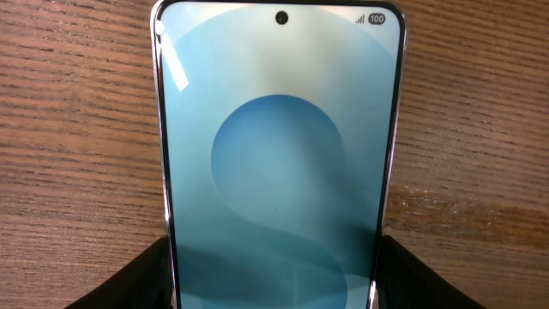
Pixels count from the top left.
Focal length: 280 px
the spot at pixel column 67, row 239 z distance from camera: 9 centimetres
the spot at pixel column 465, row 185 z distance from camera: 11 centimetres
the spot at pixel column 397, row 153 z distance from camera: 10 centimetres
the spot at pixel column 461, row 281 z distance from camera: 12 centimetres
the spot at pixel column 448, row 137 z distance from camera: 10 centimetres
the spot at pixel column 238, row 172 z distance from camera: 8 centimetres
